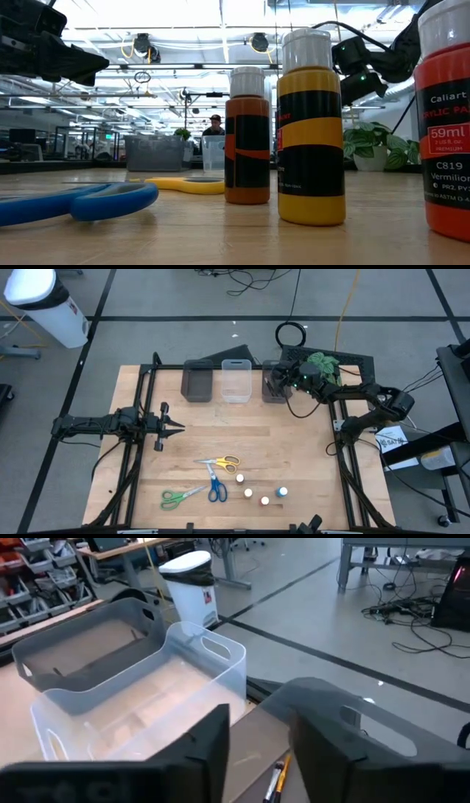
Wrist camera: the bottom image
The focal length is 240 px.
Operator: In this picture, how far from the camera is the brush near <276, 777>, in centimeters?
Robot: around 22.1 cm
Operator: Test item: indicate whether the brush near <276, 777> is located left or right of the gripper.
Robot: right
